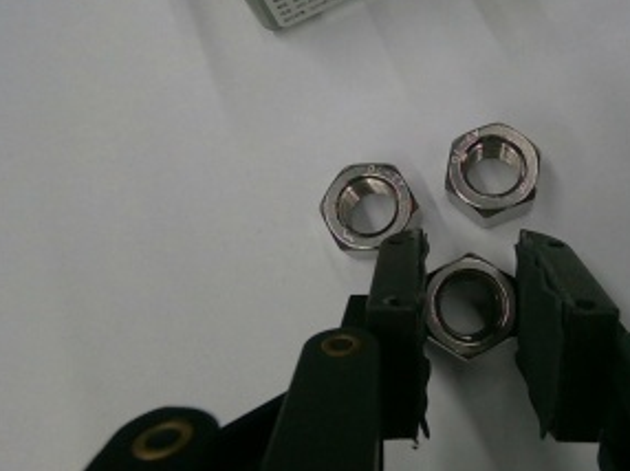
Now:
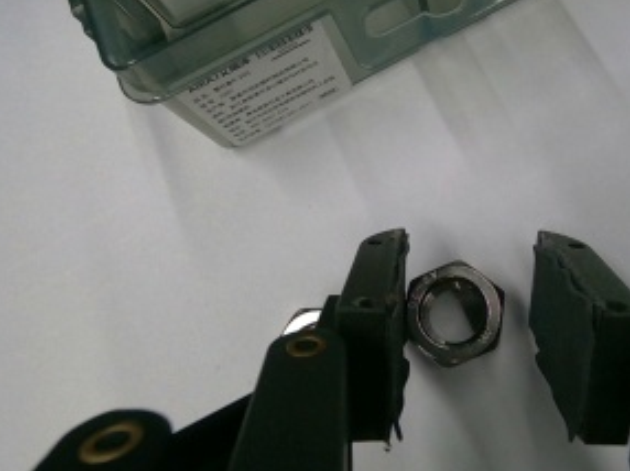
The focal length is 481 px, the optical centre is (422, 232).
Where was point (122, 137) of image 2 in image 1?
[162, 22]
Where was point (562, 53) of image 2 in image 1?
out of view
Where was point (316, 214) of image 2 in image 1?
[356, 94]
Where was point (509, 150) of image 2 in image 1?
[542, 40]
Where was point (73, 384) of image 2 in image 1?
[113, 248]
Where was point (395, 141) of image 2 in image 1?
[433, 30]
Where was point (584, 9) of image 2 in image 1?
out of view
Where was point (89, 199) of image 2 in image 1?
[128, 79]
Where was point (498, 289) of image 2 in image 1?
moved
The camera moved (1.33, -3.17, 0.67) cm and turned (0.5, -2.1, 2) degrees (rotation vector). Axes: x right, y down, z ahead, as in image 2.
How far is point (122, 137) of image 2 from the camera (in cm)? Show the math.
Match in image 1: (162, 22)
Lens distortion: small
Without the rotation = (162, 22) rotated by (-0.5, 2.1, -2) degrees = (178, 40)
Parallax in y = 40 - 137 = -97 px
Pixels from centre = 40 - 232 = -192 px
Depth = (focal length * move down - pixels from centre * move ahead) / parallax = (481 * (-3.17) - (-192) * 0.67) / (-97) = (-1524.77 - (-128.64)) / (-97) = -1396.13 / (-97) = 14.4 cm
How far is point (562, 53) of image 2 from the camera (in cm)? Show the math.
Match in image 1: out of view, so can't triangulate
Depth by eye: about 12.8 cm
